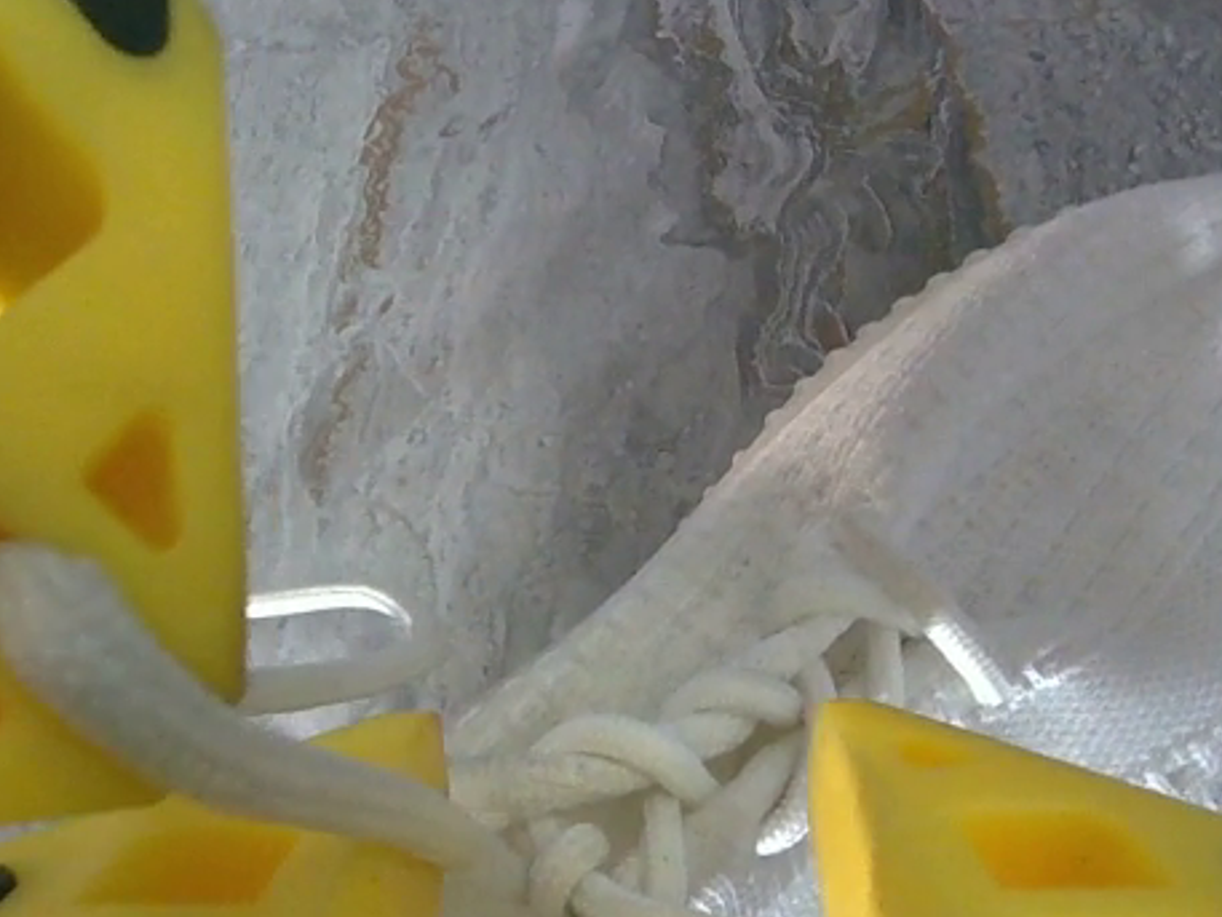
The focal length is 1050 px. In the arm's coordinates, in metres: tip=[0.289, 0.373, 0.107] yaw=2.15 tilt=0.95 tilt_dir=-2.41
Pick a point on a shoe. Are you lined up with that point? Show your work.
Shoe: at (1094, 498)
Spot straight below the gripper: (685, 791)
Gap right in the image ~ 0.058 m
Gap up in the image ~ 0.040 m
Image right, in the arm's axes = (cos(yaw), sin(yaw)) = (cos(2.15), sin(2.15)) = (-0.547, 0.837)
Image up, in the arm's axes = (-sin(yaw), cos(yaw)) = (-0.837, -0.547)
Move = gap right * image right + gap up * image up = 0.058 * (-0.547, 0.837) + 0.040 * (-0.837, -0.547) = (-0.065, 0.027) m
Target = tip + move = (0.289, 0.373) + (-0.065, 0.027) = (0.224, 0.400) m
Distance to move = sqrt((-0.065)**2 + 0.027**2) = 0.070 m
Lined up (within 0.02 m)? 0.070 >= 0.02, so no
